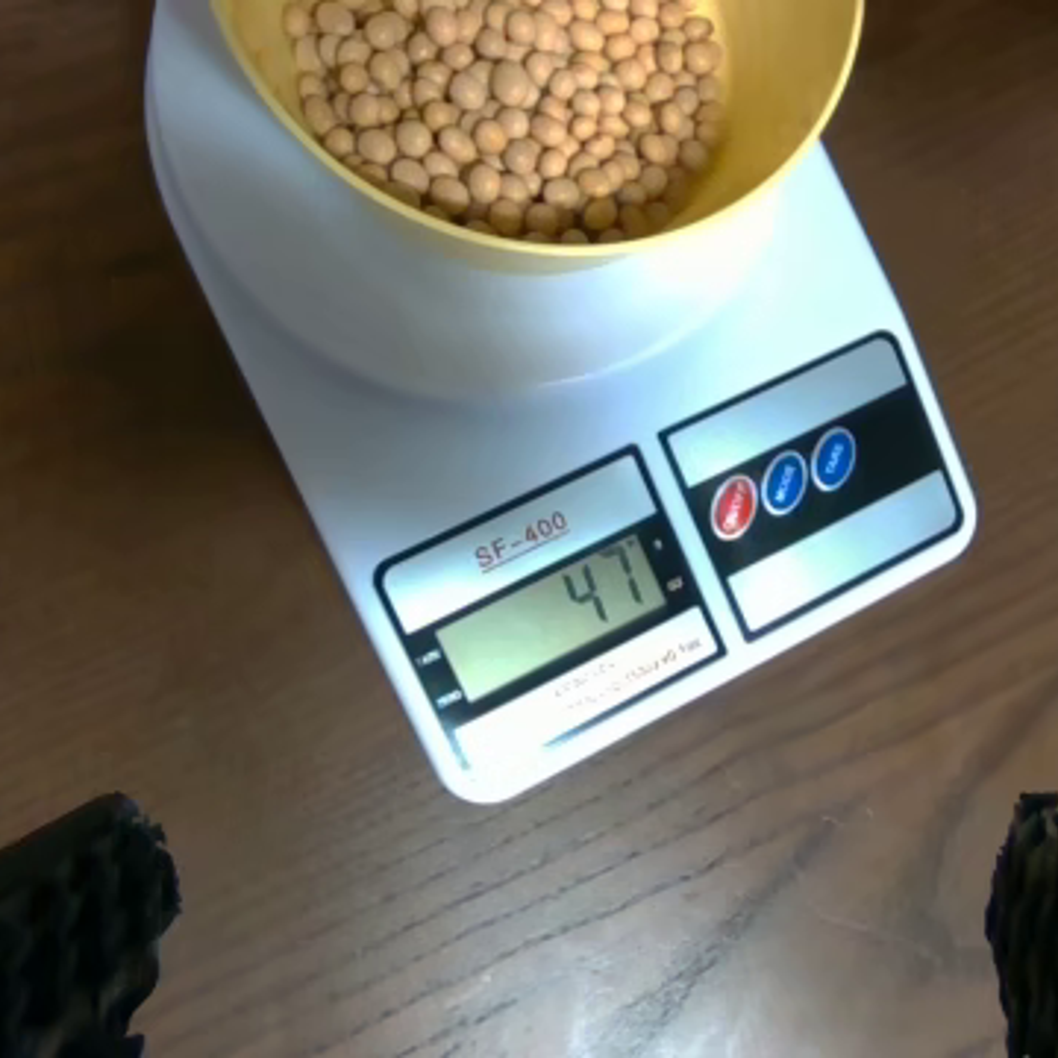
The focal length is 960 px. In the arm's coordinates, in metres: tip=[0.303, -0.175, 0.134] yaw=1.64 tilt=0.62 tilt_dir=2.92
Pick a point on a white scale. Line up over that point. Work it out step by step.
White scale: pixel (621, 454)
Spot straight below the gripper: (479, 746)
Offset right in the image: about 0.031 m
Offset up in the image: about 0.067 m
Image right, in the arm's axes = (cos(yaw), sin(yaw)) = (cos(1.64), sin(1.64)) = (-0.069, 0.998)
Image up, in the arm's axes = (-sin(yaw), cos(yaw)) = (-0.998, -0.069)
Move = offset right * image right + offset up * image up = 0.031 * (-0.069, 0.998) + 0.067 * (-0.998, -0.069) = (-0.069, 0.026) m
New position = tip + move = (0.303, -0.175) + (-0.069, 0.026) = (0.234, -0.149) m
Distance to move = sqrt((-0.069)^2 + 0.026^2) = 0.074 m
Lined up to begin with (within 0.02 m)? 0.074 >= 0.02, so no
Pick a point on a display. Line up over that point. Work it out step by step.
Display: pixel (601, 592)
Spot straight below the gripper: (479, 746)
Offset right in the image: about 0.027 m
Offset up in the image: about 0.035 m
Image right, in the arm's axes = (cos(yaw), sin(yaw)) = (cos(1.64), sin(1.64)) = (-0.069, 0.998)
Image up, in the arm's axes = (-sin(yaw), cos(yaw)) = (-0.998, -0.069)
Move = offset right * image right + offset up * image up = 0.027 * (-0.069, 0.998) + 0.035 * (-0.998, -0.069) = (-0.037, 0.025) m
New position = tip + move = (0.303, -0.175) + (-0.037, 0.025) = (0.266, -0.150) m
Distance to move = sqrt((-0.037)^2 + 0.025^2) = 0.045 m
Lined up to begin with (within 0.02 m)? 0.045 >= 0.02, so no
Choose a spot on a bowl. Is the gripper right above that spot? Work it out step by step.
Bowl: pixel (783, 54)
Spot straight below the gripper: (479, 746)
Offset right in the image: about 0.054 m
Offset up in the image: about 0.144 m
Image right, in the arm's axes = (cos(yaw), sin(yaw)) = (cos(1.64), sin(1.64)) = (-0.069, 0.998)
Image up, in the arm's axes = (-sin(yaw), cos(yaw)) = (-0.998, -0.069)
Move = offset right * image right + offset up * image up = 0.054 * (-0.069, 0.998) + 0.144 * (-0.998, -0.069) = (-0.147, 0.044) m
New position = tip + move = (0.303, -0.175) + (-0.147, 0.044) = (0.156, -0.131) m
Distance to move = sqrt((-0.147)^2 + 0.044^2) = 0.153 m
Lined up (within 0.02 m)? 0.153 >= 0.02, so no
